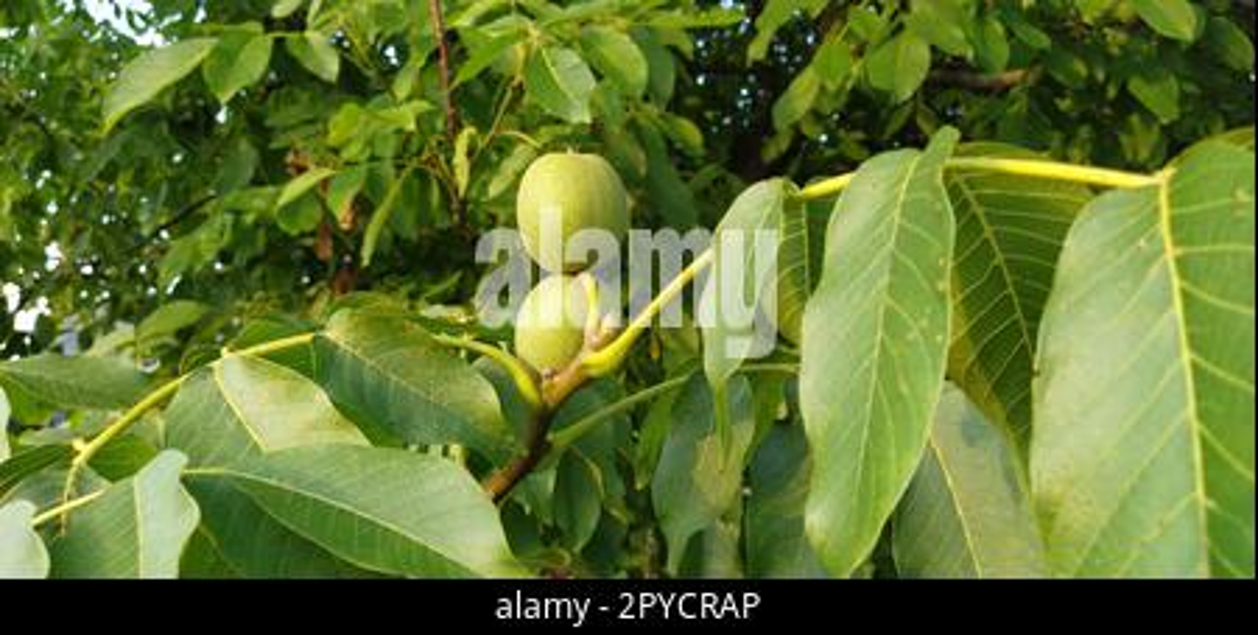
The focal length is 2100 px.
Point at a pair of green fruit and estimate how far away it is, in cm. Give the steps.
Pixel: (563, 289)
Endpoints: (543, 373), (580, 155)
Size in pixels = √((580 - 543)² + (373 - 155)²) = 221 px
Physical size ≈ 8.9 cm
Depth = focal length · physical size / size in pixels = 2100 · 8.9 / 221 = 84.6 cm
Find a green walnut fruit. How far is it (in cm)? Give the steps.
Pixel: (568, 205)
Endpoints: (526, 250), (608, 163)
Size in pixels = √((608 - 526)² + (250 - 163)²) = 120 px
Physical size ≈ 4.8 cm
Depth = focal length · physical size / size in pixels = 2100 · 4.8 / 120 = 84.0 cm
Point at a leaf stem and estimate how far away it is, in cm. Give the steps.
Pixel: (1005, 169)
Endpoints: (798, 194), (1155, 177)
Size in pixels = √((1155 - 798)² + (194 - 177)²) = 357 px
Physical size ≈ 10.7 cm
Depth = focal length · physical size / size in pixels = 2100 · 10.7 / 357 = 62.9 cm
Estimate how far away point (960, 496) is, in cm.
68.6
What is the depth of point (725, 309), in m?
0.641
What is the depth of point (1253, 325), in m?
0.526
